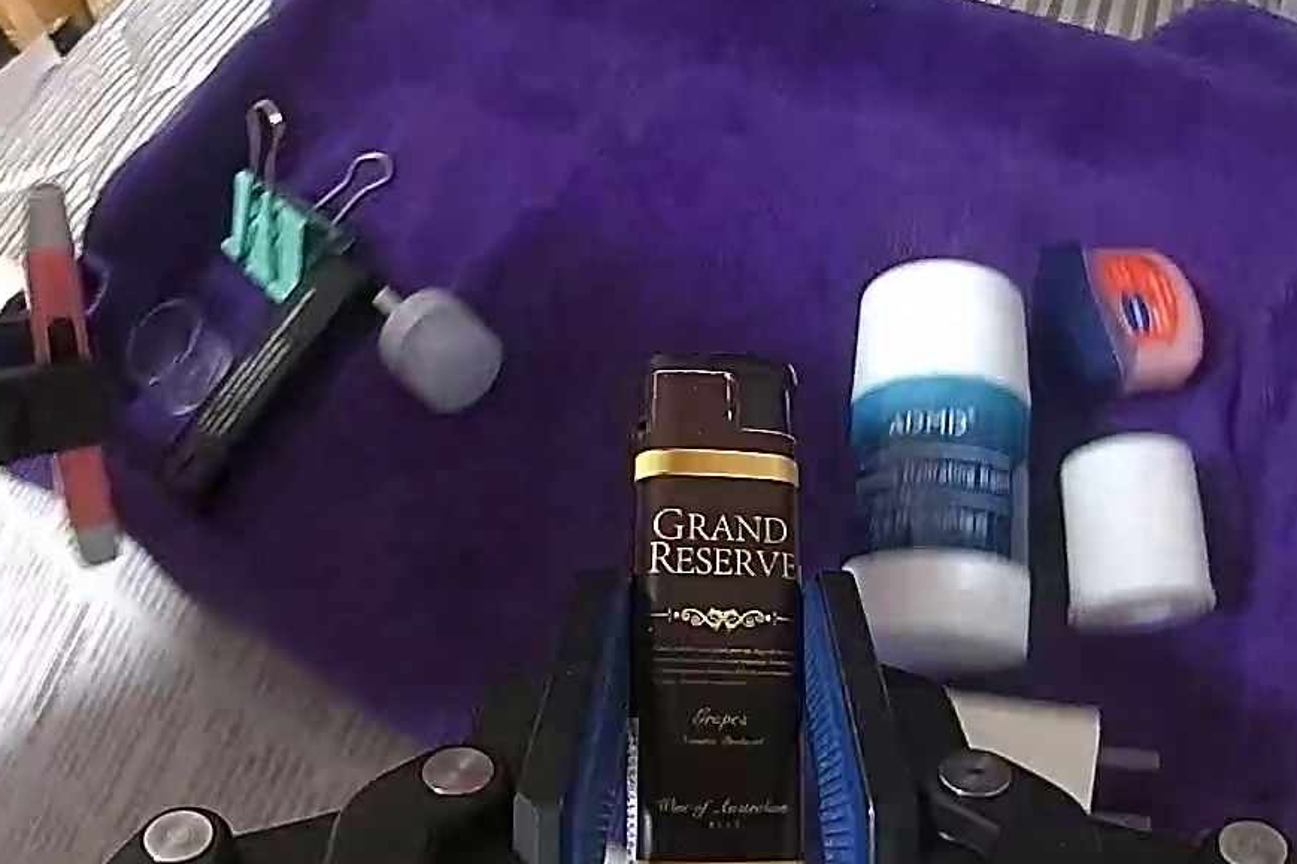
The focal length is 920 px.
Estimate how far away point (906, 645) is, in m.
0.150
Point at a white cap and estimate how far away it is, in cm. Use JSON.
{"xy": [1133, 517], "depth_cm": 15.5}
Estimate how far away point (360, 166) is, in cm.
26.6
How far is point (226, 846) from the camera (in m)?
0.064
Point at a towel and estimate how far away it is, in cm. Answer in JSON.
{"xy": [644, 145], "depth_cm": 25.2}
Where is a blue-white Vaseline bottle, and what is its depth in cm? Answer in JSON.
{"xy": [942, 340], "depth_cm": 17.0}
